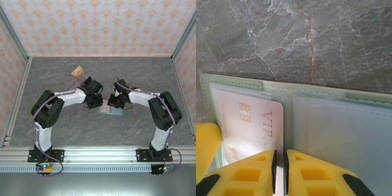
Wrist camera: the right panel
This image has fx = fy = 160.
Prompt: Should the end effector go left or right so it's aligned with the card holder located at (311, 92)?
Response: Right, that's it.

